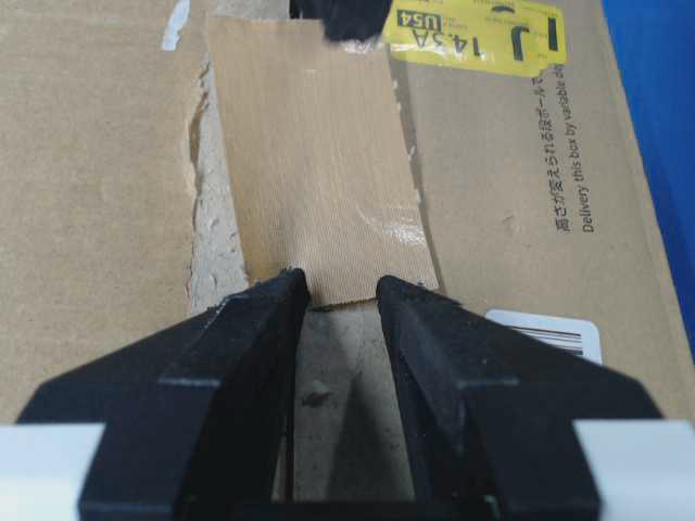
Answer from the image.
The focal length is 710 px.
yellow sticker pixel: x=471, y=38
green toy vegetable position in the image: no green toy vegetable in this image
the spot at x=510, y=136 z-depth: 21 cm
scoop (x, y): not in view
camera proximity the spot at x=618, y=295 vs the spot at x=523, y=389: the spot at x=523, y=389
